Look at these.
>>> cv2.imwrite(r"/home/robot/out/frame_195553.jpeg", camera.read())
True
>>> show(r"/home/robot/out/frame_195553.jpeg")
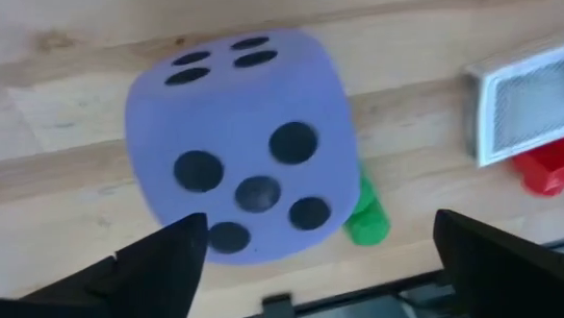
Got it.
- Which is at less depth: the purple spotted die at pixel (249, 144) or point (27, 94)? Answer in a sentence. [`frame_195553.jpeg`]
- It's the purple spotted die at pixel (249, 144).
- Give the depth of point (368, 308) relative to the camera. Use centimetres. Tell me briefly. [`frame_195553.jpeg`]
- Somewhere near 30.5 centimetres.
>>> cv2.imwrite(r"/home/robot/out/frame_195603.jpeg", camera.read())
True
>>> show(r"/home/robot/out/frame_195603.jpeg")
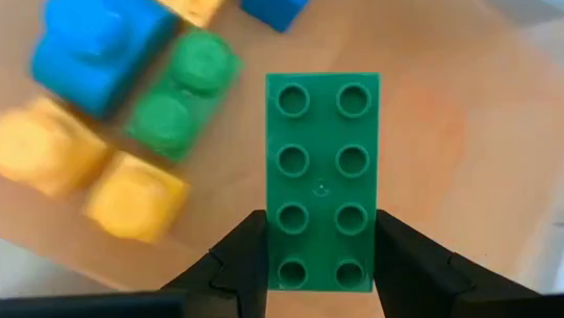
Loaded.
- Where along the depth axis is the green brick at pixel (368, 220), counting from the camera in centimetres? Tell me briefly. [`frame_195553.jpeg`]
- Somewhere near 20.4 centimetres.
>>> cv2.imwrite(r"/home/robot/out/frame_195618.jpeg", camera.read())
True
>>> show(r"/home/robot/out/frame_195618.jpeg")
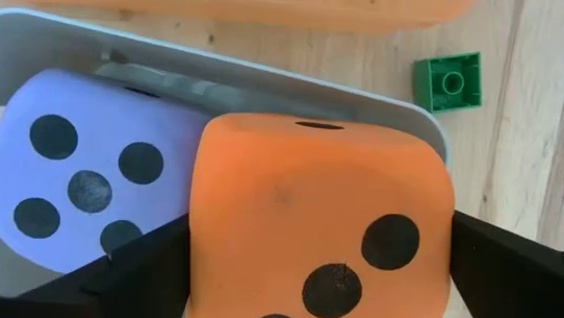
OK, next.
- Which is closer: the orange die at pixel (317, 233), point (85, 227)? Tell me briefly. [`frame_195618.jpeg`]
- Going with the orange die at pixel (317, 233).
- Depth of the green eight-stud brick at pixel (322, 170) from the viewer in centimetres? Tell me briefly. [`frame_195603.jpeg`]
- Approximately 9.2 centimetres.
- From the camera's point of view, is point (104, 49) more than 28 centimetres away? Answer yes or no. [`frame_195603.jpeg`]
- no
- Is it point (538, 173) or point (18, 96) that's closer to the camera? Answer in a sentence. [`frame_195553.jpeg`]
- Point (18, 96) is nearer the lens.
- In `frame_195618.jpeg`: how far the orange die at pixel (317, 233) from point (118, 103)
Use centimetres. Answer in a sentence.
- It's about 8.6 centimetres.
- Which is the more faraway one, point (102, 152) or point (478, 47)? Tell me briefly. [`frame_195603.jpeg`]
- Farther: point (478, 47)
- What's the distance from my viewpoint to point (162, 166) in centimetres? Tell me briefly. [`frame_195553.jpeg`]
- Looks like 11.3 centimetres.
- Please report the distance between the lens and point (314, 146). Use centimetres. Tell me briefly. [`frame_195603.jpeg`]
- About 9.2 centimetres.
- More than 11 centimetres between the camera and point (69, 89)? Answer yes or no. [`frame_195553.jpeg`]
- yes
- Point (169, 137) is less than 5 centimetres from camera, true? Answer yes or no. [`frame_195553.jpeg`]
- no
